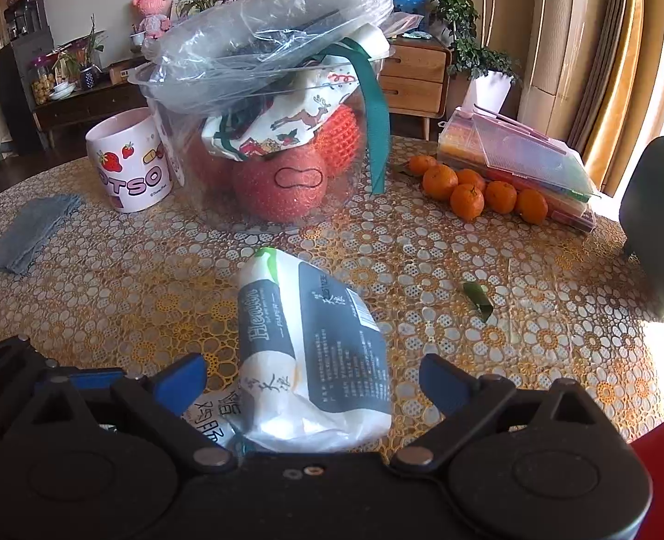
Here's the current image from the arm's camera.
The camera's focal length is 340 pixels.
What depth would a depth sensor at the camera report for the strawberry mug located at column 135, row 160? (Unit: millimeters) Answer: Approx. 291 mm.
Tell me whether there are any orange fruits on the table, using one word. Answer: Yes
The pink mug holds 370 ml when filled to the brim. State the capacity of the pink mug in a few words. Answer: 370 ml
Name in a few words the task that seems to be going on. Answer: Picking up the paper packet
how much farther is the grey cloth located at column 31, row 234 compared to the pouch located at column 214, row 417
(Unit: millimeters) Answer: Approx. 128 mm.
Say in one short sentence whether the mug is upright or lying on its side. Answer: The mug is standing upright.
Can you measure the pouch located at column 214, row 417 to the strawberry mug located at column 135, row 160? (Unit: millimeters) Answer: Approx. 263 mm.
